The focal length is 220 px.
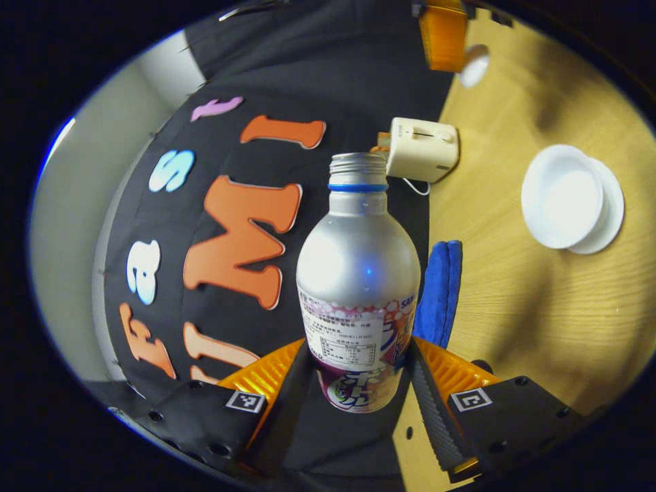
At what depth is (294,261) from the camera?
503mm

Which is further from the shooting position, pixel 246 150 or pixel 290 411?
pixel 246 150

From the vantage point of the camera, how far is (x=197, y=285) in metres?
0.486

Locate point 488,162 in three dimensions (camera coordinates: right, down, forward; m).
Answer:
(0.237, -0.148, 0.242)

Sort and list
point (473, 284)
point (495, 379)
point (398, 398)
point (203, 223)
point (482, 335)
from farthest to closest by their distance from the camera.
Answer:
point (203, 223)
point (398, 398)
point (473, 284)
point (482, 335)
point (495, 379)

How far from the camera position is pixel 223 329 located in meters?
0.456

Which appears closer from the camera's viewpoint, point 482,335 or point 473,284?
point 482,335

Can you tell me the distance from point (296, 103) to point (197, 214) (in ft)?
1.676

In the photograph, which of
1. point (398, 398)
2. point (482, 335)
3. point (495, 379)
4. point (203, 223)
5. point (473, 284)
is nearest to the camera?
point (495, 379)

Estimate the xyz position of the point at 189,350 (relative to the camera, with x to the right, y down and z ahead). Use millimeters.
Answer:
(-393, 318, 447)

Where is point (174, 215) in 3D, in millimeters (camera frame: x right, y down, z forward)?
(-491, -110, 564)

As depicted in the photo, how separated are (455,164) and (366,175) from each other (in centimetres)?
41.5

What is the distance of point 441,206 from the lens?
46.9 centimetres

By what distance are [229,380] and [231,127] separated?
82.7 centimetres

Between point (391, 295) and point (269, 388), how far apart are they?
7.6cm

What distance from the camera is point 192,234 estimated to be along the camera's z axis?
1.754ft

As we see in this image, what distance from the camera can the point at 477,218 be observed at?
0.929ft

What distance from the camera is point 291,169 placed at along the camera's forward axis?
0.607 metres

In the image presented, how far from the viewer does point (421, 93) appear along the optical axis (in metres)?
0.525

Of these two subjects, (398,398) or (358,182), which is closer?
(358,182)

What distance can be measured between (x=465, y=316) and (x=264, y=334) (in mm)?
415

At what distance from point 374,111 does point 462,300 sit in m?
0.657

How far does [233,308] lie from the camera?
47.0cm
